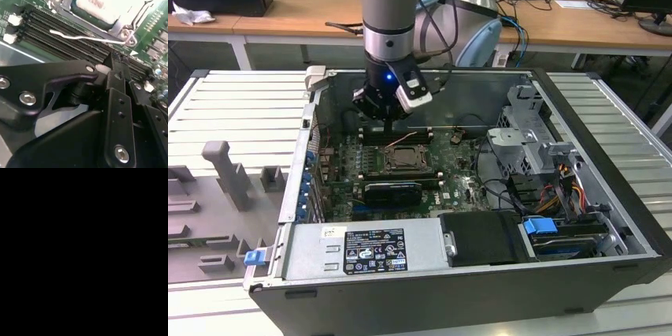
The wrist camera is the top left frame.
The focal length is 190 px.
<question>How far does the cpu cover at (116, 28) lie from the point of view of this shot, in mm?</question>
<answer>Maybe 167mm.</answer>
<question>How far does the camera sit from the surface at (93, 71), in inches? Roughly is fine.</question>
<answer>Estimated at 4in.</answer>
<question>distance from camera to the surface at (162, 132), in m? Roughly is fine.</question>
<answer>It's roughly 0.08m from the lens.</answer>
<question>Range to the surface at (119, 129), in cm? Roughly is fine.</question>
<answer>Roughly 7cm.</answer>
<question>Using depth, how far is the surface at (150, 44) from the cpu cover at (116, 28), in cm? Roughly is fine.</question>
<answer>4cm or so.</answer>
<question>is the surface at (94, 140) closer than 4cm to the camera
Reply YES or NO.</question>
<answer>NO</answer>
